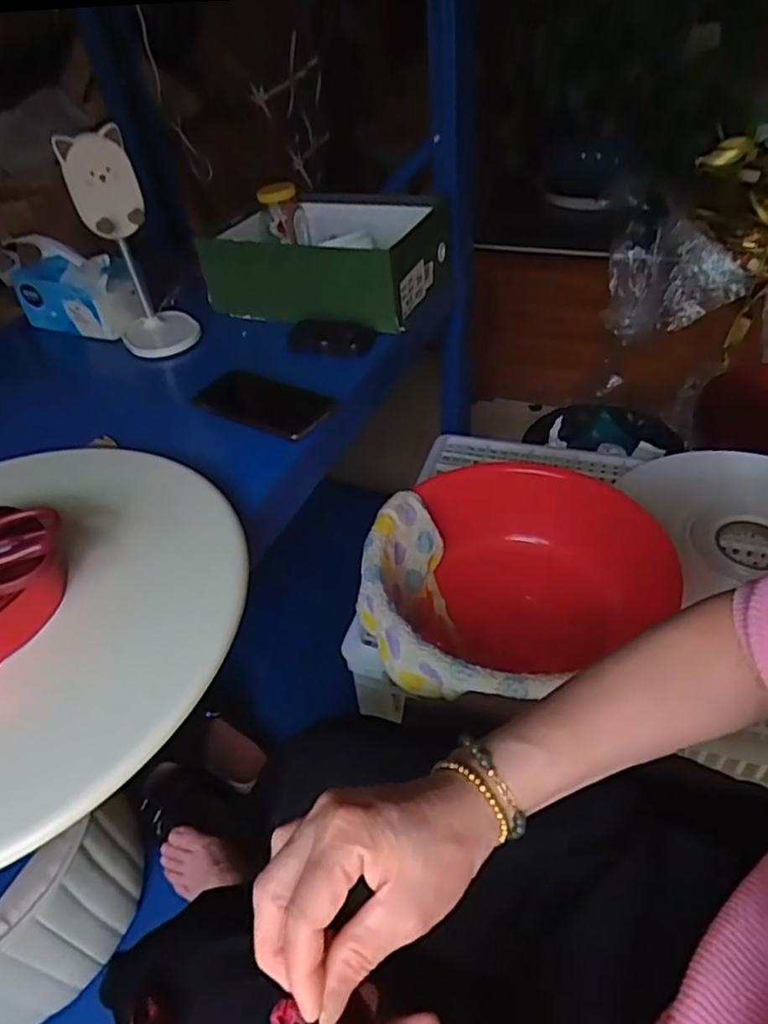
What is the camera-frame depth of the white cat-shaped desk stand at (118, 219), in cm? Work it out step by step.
Opposite edges: (79, 134), (171, 357)
Physical size across the line of sight: about 31.9 cm
Size in the image = sqrt((171 - 79)^2 + (357 - 134)^2) = 241 px
Focal length: about 620 px
Depth = focal length * physical size / size in the image = 620 * 31.9 / 241 = 82.1 cm
